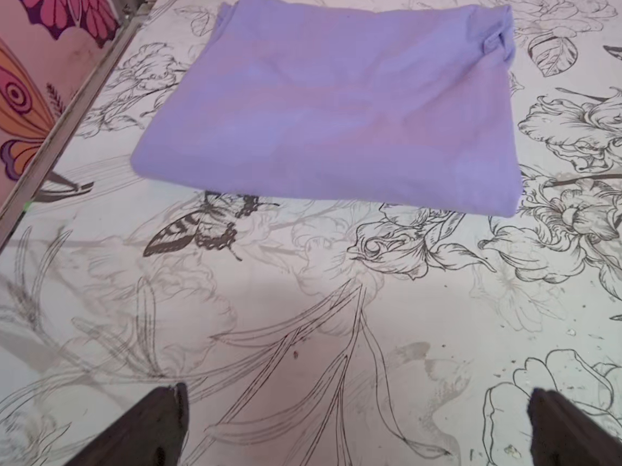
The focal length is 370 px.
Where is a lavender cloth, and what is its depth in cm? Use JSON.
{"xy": [321, 104], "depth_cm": 28.5}
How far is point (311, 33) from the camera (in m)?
0.340
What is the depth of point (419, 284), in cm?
22.9
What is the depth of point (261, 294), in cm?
22.8
